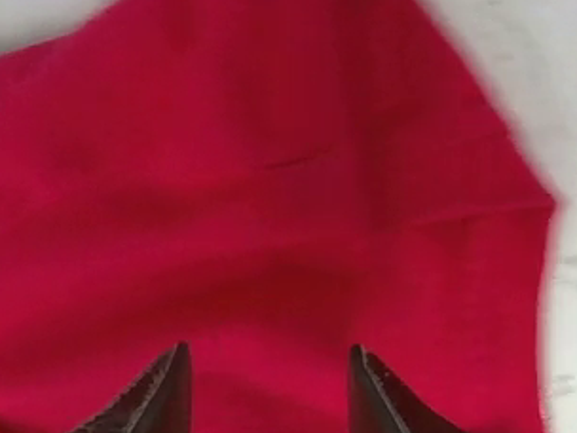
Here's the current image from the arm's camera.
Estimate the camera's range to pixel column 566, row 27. 0.172m
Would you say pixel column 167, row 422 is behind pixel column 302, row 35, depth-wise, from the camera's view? no
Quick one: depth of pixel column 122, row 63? 0.173m
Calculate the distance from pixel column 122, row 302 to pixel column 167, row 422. 0.083m
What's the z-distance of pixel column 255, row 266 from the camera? 0.189m
